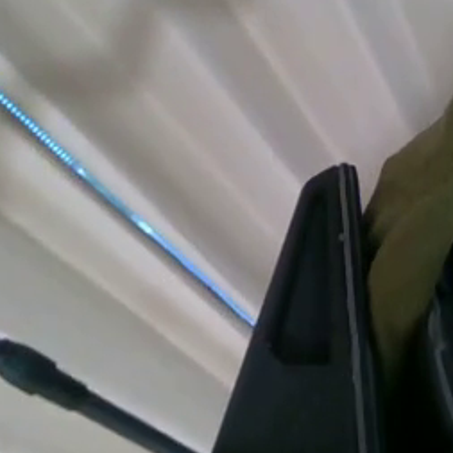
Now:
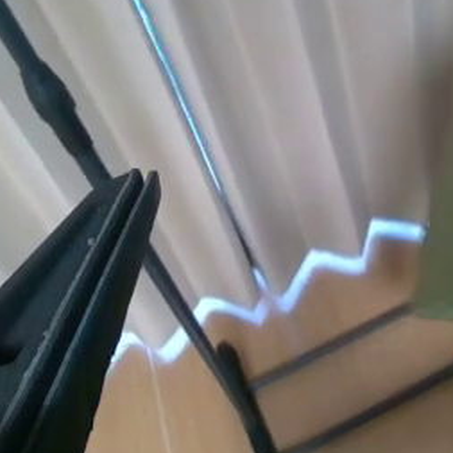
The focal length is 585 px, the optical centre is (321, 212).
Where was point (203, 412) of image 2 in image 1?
out of view
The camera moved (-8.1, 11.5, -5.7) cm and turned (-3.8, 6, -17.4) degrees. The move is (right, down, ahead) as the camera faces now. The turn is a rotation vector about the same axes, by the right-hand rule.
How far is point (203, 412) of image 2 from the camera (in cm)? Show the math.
Match in image 1: out of view, so can't triangulate
Estimated depth ≈ 116.7 cm
